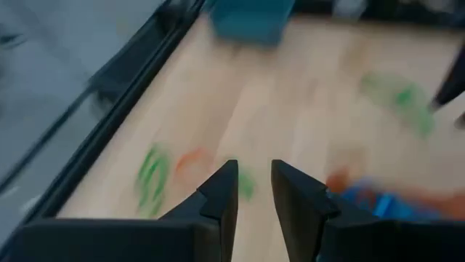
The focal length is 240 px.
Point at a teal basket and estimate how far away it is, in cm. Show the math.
Position in the image: (249, 21)
Opposite edges: (212, 22), (285, 22)
Span in pixels = 285 - 212 = 73 px
Actual span ≈ 13.0 cm
Depth = focal length · actual span / span in pixels = 240 · 13.0 / 73 = 42.7 cm
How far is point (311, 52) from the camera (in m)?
0.415
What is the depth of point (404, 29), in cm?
42.9
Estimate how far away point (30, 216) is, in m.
0.270
